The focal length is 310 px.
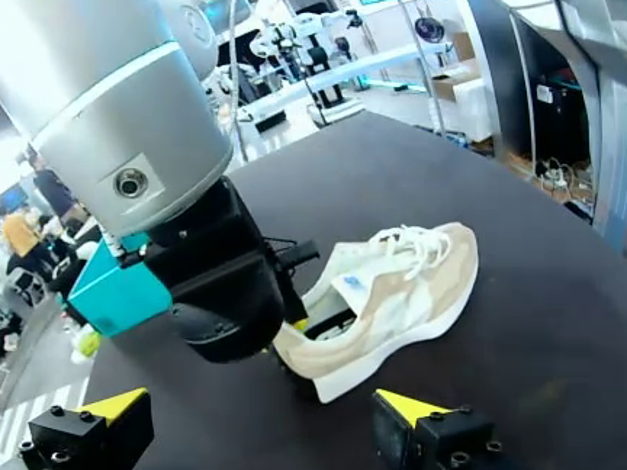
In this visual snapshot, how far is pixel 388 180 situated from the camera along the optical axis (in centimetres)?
64.9

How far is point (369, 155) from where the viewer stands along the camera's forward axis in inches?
30.98

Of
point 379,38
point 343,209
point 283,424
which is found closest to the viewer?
point 283,424

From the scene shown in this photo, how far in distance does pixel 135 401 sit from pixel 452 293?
0.324 meters

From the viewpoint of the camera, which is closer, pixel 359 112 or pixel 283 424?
pixel 283 424

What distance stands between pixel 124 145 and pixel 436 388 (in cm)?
33.9

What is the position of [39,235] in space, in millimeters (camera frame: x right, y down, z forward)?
(-4801, -193, 3876)

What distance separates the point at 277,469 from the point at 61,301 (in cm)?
162.3

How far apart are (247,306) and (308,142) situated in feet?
3.157

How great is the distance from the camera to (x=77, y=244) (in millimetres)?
1349

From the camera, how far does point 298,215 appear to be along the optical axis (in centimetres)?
66.9

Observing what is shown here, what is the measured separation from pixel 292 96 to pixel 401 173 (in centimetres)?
182.1

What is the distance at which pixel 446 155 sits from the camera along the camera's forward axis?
654 mm

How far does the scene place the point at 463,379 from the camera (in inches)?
10.87

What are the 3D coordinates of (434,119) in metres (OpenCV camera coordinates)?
(0.982, -0.931, 2.199)

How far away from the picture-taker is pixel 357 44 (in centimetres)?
464.5

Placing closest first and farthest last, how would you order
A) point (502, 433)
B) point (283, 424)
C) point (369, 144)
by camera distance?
point (502, 433) → point (283, 424) → point (369, 144)

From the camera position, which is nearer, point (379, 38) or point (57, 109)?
point (57, 109)

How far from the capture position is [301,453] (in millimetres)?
267

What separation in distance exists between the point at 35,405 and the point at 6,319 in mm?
2941

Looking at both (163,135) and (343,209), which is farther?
(343,209)

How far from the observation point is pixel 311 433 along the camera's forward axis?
284mm

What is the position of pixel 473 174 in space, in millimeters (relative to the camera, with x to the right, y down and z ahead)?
(330, -131, 562)
